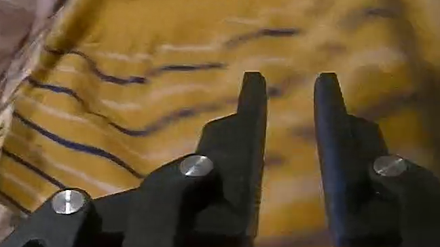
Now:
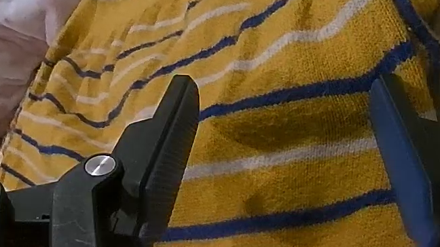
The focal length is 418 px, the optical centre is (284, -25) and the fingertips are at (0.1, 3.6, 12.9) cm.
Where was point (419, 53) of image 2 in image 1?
[424, 108]
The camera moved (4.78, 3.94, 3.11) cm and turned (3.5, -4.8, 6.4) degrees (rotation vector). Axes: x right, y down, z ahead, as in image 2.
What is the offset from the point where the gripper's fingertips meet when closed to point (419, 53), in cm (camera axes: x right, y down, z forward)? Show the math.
In image 1: (424, 108)
Lens distortion: too large to triangulate
Estimated depth ≈ 11.7 cm
Right of the camera ≈ 4.0 cm
Down from the camera ≈ 2.3 cm
From the fingertips = (right, down, depth) − fingertips = (4.0, 2.3, 11.7) − (0.1, 3.6, 12.9) = (3.9, -1.3, -1.2) cm
Between the fingers? maybe
